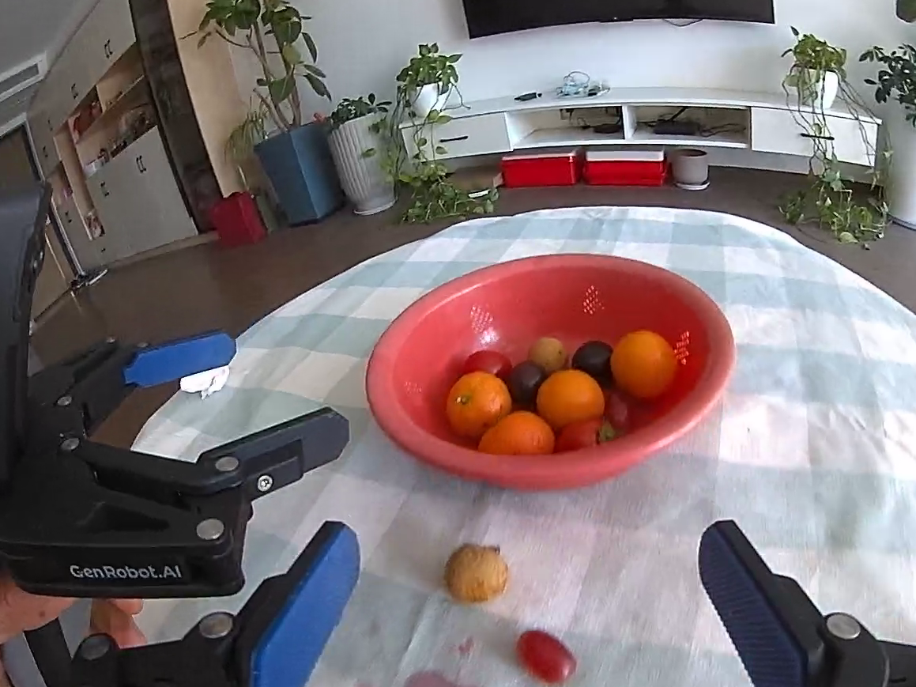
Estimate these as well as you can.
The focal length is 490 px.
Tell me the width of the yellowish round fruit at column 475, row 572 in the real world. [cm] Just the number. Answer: 2.8
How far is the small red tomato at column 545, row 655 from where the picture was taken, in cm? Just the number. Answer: 16.9
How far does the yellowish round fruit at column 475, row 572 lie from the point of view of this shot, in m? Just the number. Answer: 0.193
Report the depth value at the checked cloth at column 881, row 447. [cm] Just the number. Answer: 22.4
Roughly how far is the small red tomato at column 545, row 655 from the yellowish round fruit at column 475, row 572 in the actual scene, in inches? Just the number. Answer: 1.8
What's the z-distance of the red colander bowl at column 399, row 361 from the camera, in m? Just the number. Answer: 0.267
